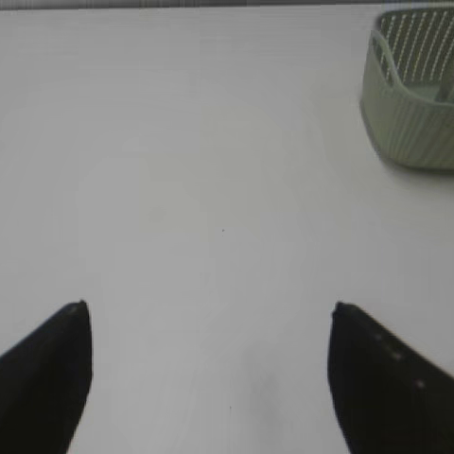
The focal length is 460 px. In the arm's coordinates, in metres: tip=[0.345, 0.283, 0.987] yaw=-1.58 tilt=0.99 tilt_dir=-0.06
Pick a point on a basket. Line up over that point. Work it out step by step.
Basket: at (427, 132)
Going straight down, the gripper lands: below the picture
Offset right in the picture ≈ 0.216 m
Offset up in the picture ≈ 0.271 m
Picture right, in the arm's axes = (cos(yaw), sin(yaw)) = (cos(-1.58), sin(-1.58)) = (-0.009, -1.000)
Picture up, in the arm's axes = (-sin(yaw), cos(yaw)) = (1.000, -0.009)
Move = offset right × picture right + offset up × picture up = 0.216 × (-0.009, -1.000) + 0.271 × (1.000, -0.009) = (0.269, -0.218) m
New position = tip + move = (0.345, 0.283) + (0.269, -0.218) = (0.614, 0.065) m
Distance to move = √(0.269² + (-0.218)²) = 0.346 m
Already lined up (within 0.02 m)? 0.346 ≥ 0.02, so no
